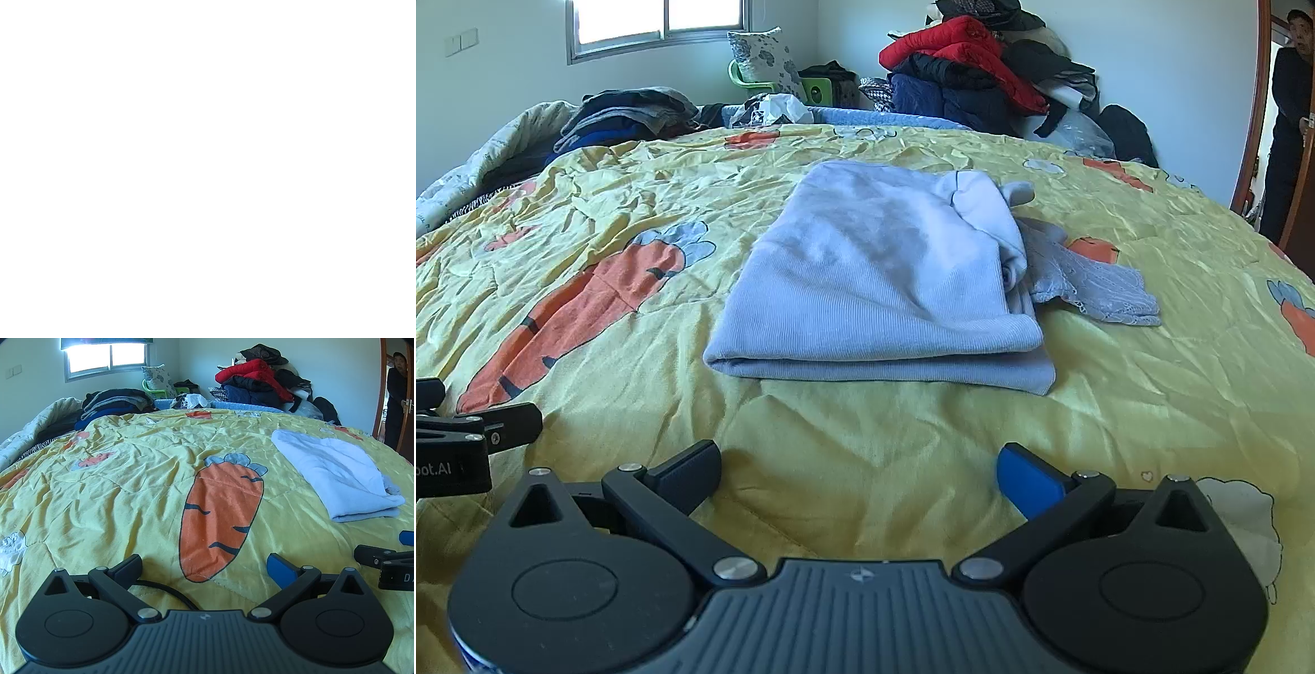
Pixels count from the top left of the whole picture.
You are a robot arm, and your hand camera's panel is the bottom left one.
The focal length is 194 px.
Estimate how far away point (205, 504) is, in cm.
20.7
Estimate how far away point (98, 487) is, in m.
0.233
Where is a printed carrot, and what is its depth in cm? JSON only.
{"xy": [222, 516], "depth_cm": 19.1}
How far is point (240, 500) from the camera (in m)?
0.213
